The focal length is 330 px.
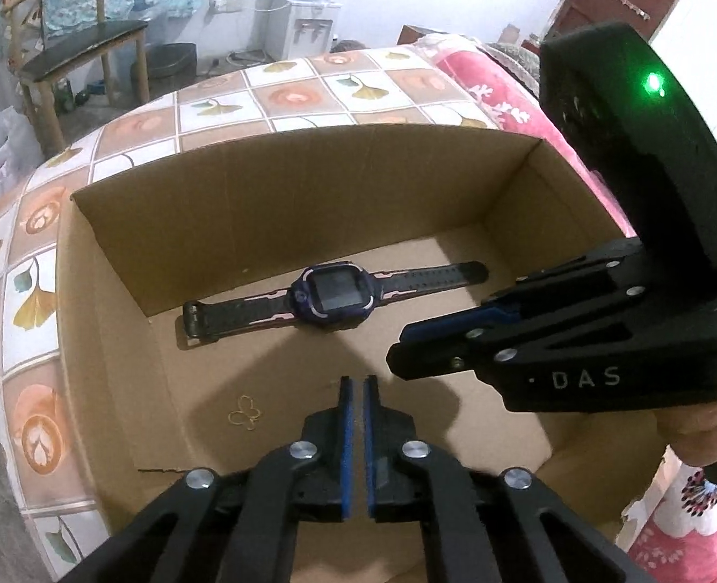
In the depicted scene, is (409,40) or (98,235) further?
(409,40)

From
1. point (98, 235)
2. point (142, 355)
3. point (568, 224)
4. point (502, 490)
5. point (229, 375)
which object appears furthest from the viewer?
point (568, 224)

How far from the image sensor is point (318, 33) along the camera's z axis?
128.7 cm

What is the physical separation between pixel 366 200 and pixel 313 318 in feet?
0.26

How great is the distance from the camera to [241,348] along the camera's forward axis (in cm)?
18.9

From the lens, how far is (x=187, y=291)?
18.5 cm

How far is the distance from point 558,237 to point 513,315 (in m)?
0.14

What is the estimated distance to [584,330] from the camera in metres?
0.08

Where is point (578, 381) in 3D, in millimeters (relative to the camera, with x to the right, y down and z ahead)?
(55, 22, 67)

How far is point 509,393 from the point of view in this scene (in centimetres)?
8.5

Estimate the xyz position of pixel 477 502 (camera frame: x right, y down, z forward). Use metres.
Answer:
(0.028, 0.048, 0.061)

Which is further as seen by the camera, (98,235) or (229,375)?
(229,375)

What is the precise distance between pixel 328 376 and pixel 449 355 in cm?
9.2

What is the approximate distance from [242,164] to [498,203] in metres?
0.23

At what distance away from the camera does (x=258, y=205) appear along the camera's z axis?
16.0 centimetres

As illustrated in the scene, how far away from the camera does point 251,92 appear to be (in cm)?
34.2

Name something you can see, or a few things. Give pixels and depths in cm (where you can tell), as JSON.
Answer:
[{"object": "open brown cardboard box", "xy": [302, 177], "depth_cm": 15.8}, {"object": "black strap", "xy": [244, 315], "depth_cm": 19.3}, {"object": "thin gold butterfly-shaped wire ornament", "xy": [245, 413]}, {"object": "wooden chair", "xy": [80, 47]}]

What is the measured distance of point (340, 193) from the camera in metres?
0.18
